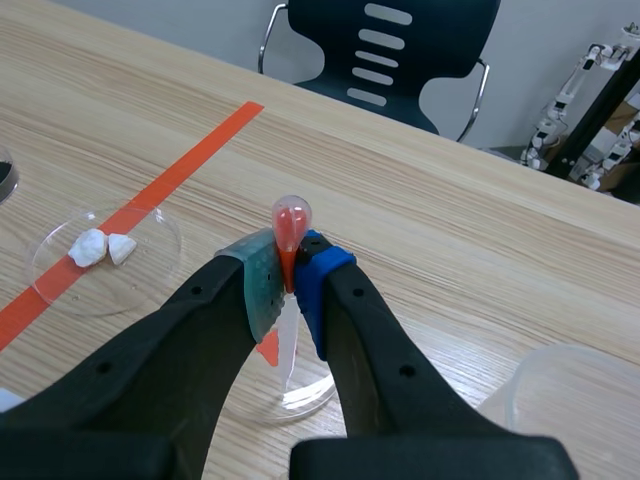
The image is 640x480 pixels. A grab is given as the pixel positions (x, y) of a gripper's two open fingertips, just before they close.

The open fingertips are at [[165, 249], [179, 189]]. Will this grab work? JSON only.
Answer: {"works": false, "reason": "misses"}

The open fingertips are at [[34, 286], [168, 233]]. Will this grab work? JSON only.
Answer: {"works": true}

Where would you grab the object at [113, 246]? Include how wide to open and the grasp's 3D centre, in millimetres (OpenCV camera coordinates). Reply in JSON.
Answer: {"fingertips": [[89, 284], [115, 229]], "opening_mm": 46, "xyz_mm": [-146, 11, 255]}

